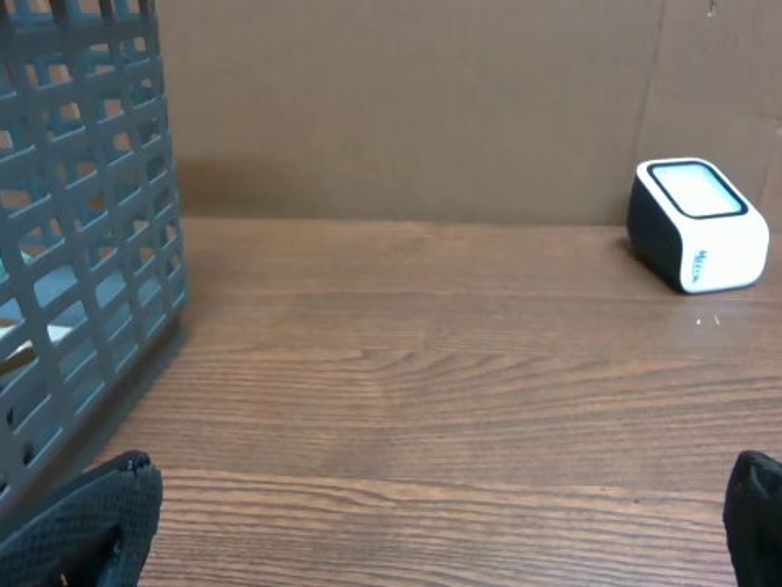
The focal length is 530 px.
| the grey basket seen at (44, 172) L-R distance from jaws | left by 0.18 metres |
| the grey basket seen at (44, 172) depth along approach from the jaw tips | 0.16 metres |
| the grey basket seen at (44, 172) up/down from approach axis (gripper frame) | up by 0.02 metres |
